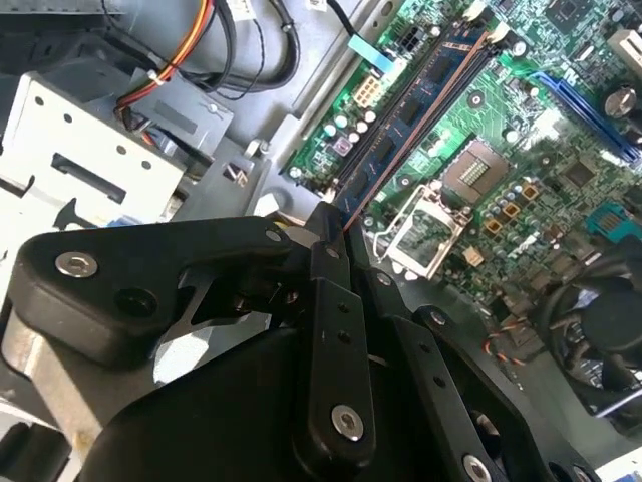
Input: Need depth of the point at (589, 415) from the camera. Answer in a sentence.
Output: The depth is 25.5 cm.
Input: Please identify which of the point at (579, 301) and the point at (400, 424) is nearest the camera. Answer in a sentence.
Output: The point at (400, 424) is nearer the lens.
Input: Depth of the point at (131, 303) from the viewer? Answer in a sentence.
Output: The depth is 6.8 cm.
